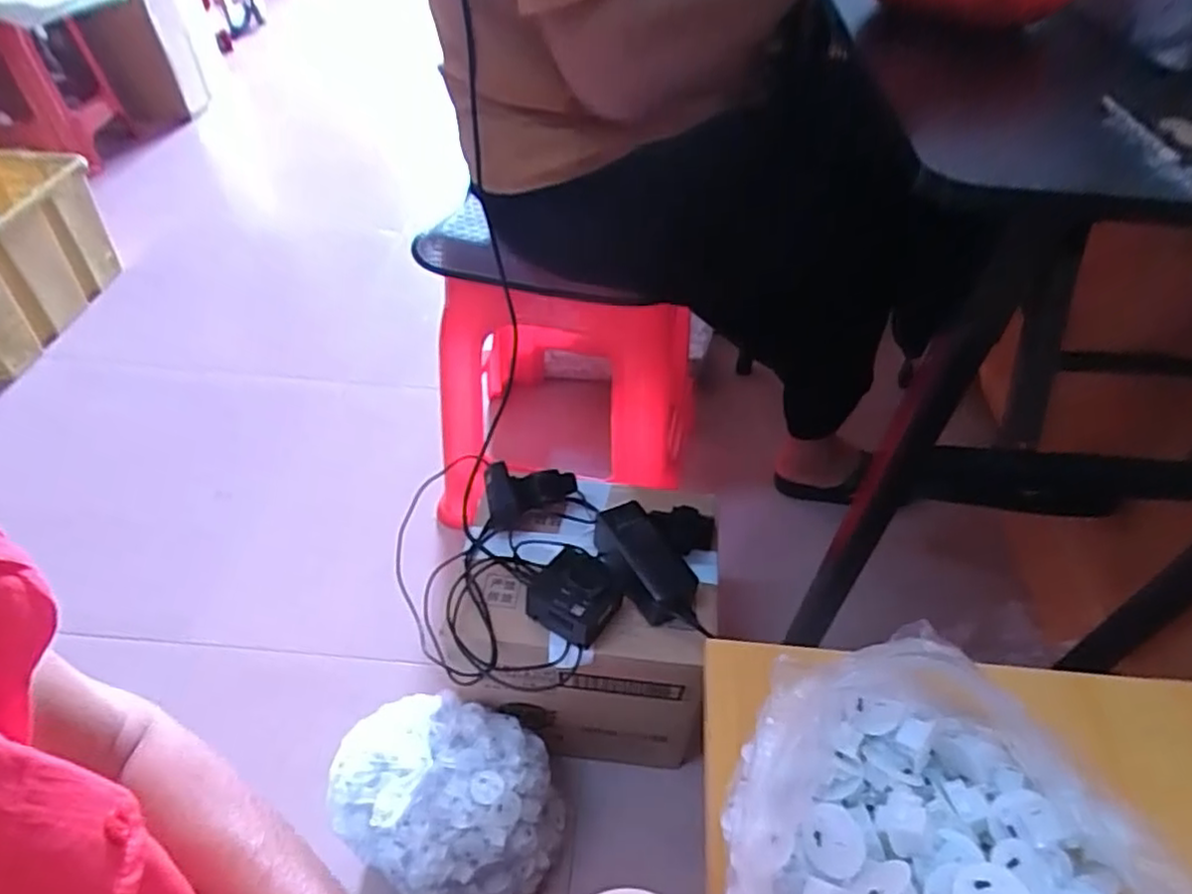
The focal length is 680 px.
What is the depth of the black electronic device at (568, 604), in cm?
69.1
